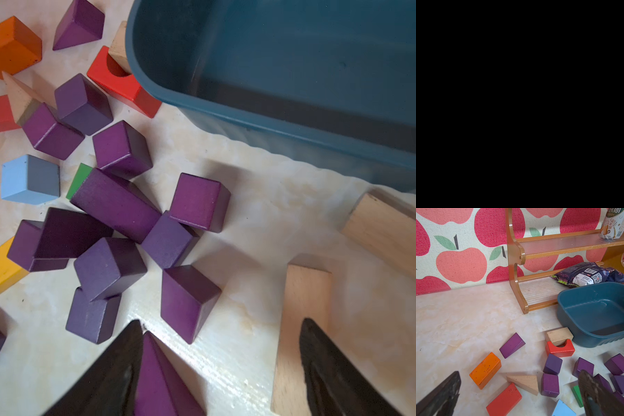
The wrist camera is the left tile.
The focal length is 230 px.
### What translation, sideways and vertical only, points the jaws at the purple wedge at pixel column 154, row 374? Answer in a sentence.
The horizontal and vertical correction to target the purple wedge at pixel column 154, row 374 is 42 millimeters to the left and 74 millimeters down.

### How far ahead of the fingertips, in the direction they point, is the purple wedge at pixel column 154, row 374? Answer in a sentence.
The purple wedge at pixel column 154, row 374 lies ahead of the gripper tips, along the gripper axis, by 25 millimeters.

